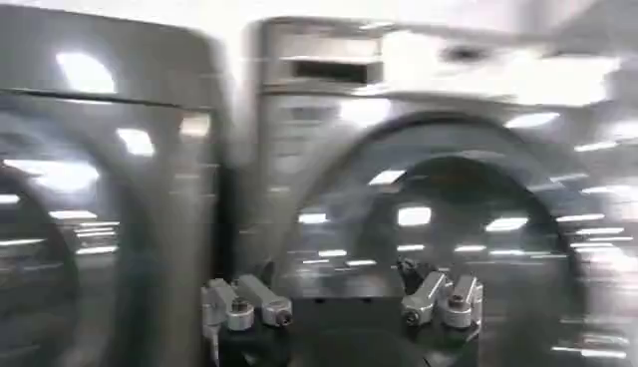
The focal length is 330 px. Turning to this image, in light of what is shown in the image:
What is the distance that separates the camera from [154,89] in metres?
0.526

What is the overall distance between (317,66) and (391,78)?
0.125m

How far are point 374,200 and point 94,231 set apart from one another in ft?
1.430

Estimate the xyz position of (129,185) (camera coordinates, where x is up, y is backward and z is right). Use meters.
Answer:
(0.006, -0.496, -0.293)

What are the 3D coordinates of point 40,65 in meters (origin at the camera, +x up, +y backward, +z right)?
(0.188, -0.493, -0.426)

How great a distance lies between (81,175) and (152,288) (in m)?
0.199

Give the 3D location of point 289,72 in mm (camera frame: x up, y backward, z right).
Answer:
(191, -537, -54)

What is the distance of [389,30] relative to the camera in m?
0.559

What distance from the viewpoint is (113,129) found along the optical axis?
50.0cm

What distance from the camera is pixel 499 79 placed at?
0.582 m

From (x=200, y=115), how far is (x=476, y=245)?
52.5 centimetres

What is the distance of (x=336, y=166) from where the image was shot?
54.4cm

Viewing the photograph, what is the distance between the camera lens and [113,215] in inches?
19.27

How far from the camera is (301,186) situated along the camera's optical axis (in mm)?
532

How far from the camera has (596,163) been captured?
627 mm

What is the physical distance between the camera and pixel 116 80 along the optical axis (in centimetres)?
50.8

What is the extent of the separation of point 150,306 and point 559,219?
2.314 ft

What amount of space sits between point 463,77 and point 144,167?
1.785ft
